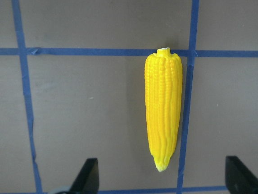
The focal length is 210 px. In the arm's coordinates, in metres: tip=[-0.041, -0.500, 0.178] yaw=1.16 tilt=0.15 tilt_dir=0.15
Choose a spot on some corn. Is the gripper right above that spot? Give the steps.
Corn: at (163, 113)
Going straight down, the gripper lands at: (146, 108)
Gap right in the picture ≈ 0.020 m
Gap up in the picture ≈ -0.004 m
Picture right, in the arm's axes = (cos(yaw), sin(yaw)) = (cos(1.16), sin(1.16)) = (0.399, 0.917)
Picture up, in the arm's axes = (-sin(yaw), cos(yaw)) = (-0.917, 0.399)
Move = gap right · picture right + gap up · picture up = 0.020 · (0.399, 0.917) + (-0.004) · (-0.917, 0.399) = (0.012, 0.017) m
Goal = tip + move = (-0.041, -0.500) + (0.012, 0.017) = (-0.029, -0.483) m
Distance to move = √(0.012² + 0.017²) = 0.021 m
Lined up (within 0.02 m)? 0.021 ≥ 0.02, so no
